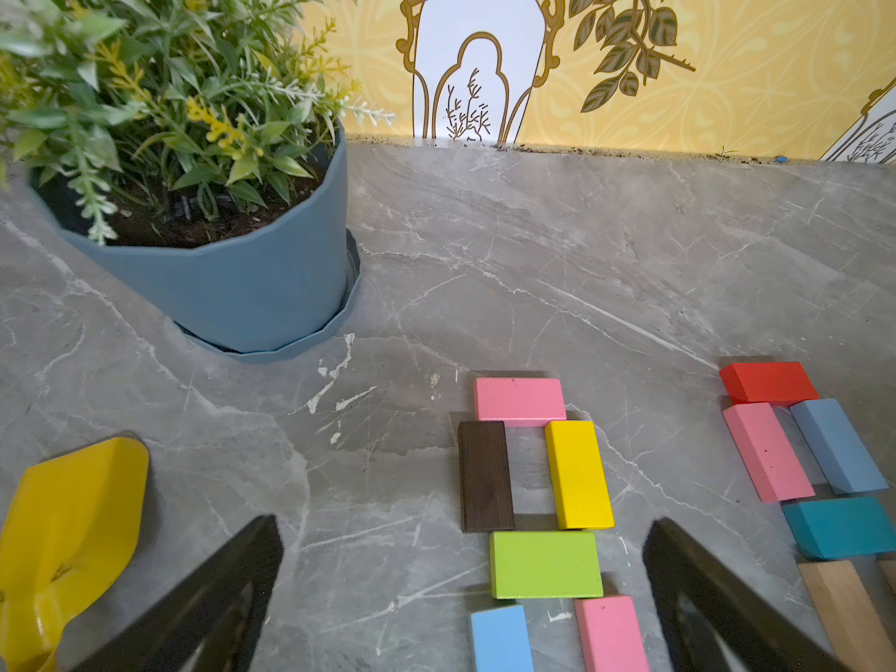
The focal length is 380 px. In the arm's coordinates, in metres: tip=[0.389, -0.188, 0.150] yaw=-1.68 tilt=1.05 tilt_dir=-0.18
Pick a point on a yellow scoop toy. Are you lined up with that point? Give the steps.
Yellow scoop toy: at (61, 546)
Going straight down, the gripper lands at: (424, 564)
Error right in the picture ≈ -0.175 m
Error up in the picture ≈ 0.006 m
Picture right, in the arm's axes = (cos(yaw), sin(yaw)) = (cos(-1.68), sin(-1.68)) = (-0.109, -0.994)
Picture up, in the arm's axes = (-sin(yaw), cos(yaw)) = (0.994, -0.109)
Move = error right × picture right + error up × picture up = -0.175 × (-0.109, -0.994) + 0.006 × (0.994, -0.109) = (0.025, 0.173) m
Target = tip + move = (0.389, -0.188) + (0.025, 0.173) = (0.414, -0.015) m
Distance to move = √(0.025² + 0.173²) = 0.175 m
Lined up (within 0.02 m)? 0.175 ≥ 0.02, so no
